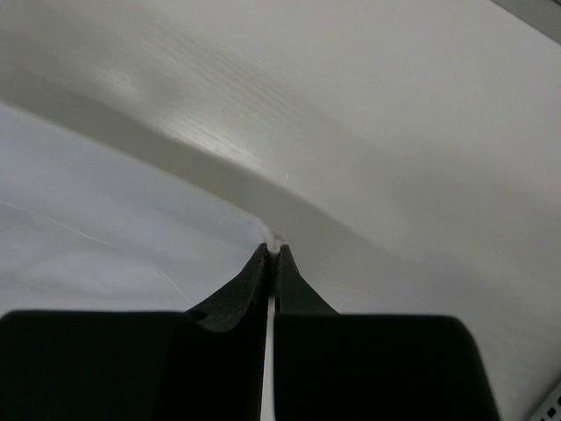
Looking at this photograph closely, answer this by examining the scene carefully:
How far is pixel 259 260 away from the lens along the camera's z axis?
0.393 feet

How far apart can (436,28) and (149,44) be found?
19.9 cm

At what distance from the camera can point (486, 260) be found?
0.807 feet

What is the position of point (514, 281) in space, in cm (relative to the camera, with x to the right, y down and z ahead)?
(16.4, 5.3, 24.7)

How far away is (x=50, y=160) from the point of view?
8.83 inches

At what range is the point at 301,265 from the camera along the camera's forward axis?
252mm

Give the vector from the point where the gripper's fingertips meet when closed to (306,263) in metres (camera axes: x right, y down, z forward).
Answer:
(0.019, 0.021, 0.102)

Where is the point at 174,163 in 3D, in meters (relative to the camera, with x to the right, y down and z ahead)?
(-0.082, -0.032, 0.248)

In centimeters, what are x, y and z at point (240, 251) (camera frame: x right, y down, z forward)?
(-3.3, 3.0, 23.7)

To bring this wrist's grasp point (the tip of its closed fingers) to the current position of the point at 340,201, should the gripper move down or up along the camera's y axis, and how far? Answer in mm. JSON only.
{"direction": "up", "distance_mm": 24}

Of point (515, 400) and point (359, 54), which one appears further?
point (515, 400)

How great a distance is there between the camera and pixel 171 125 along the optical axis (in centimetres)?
24.5

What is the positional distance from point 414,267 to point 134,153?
21.9cm

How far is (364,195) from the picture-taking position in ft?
0.803

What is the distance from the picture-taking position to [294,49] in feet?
0.776

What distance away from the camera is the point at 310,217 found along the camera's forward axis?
0.813 feet

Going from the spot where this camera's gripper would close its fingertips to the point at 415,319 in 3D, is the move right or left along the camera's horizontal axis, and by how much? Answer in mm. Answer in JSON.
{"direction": "right", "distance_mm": 18}

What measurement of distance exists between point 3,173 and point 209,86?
0.488 ft

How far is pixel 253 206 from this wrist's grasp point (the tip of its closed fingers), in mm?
103

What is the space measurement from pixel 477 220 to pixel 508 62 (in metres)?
0.110

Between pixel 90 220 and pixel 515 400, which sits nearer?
pixel 90 220

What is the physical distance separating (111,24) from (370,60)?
183mm

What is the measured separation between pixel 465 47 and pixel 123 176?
24.7 centimetres

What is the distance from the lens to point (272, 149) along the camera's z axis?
24.4 centimetres
